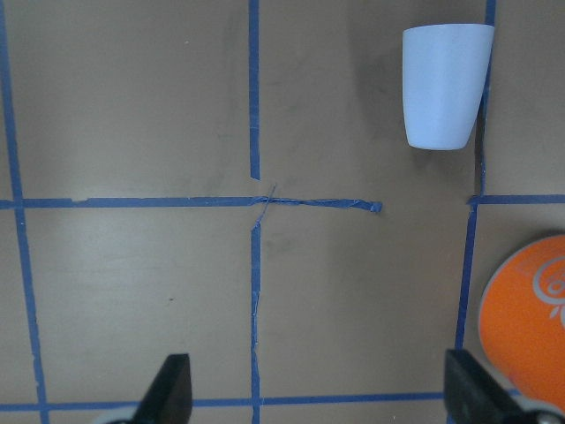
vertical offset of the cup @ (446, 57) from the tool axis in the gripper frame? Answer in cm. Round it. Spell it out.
Up seventeen centimetres.
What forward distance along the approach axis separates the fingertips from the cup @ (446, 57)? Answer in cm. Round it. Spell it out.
Twenty-one centimetres.
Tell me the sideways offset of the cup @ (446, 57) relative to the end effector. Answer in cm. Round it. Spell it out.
Right twelve centimetres.
